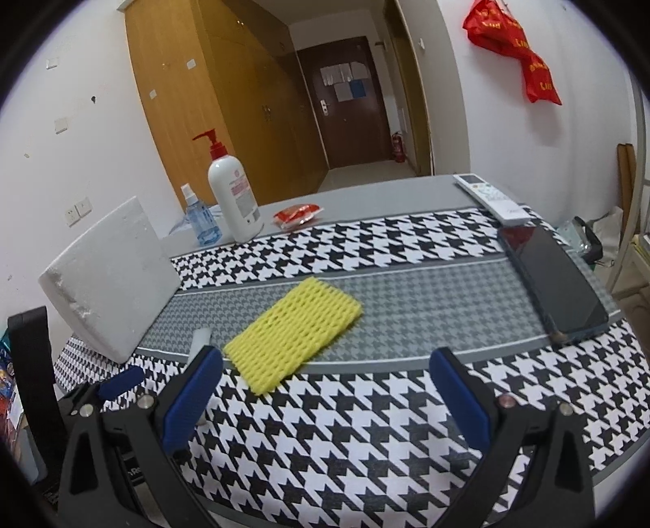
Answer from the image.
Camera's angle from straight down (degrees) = 57
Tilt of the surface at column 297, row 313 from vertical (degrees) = 84
